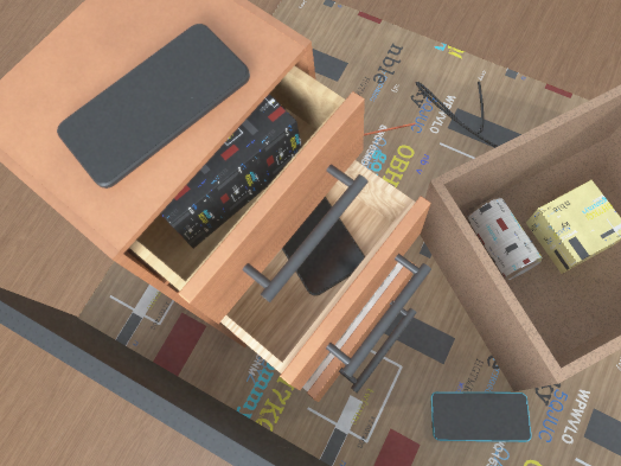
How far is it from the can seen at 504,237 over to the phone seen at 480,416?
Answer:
The direct distance between the can seen at 504,237 and the phone seen at 480,416 works out to 27.6 cm.
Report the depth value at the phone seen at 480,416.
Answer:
Along the camera's viewing axis, the phone seen at 480,416 is 94.6 cm out.
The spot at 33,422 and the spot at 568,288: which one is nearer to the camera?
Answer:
The nearer to the camera, of the spot at 33,422 and the spot at 568,288, is the spot at 568,288.
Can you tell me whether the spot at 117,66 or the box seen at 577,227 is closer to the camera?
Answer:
In this photo, of the spot at 117,66 and the box seen at 577,227, the one closer to the camera is the spot at 117,66.
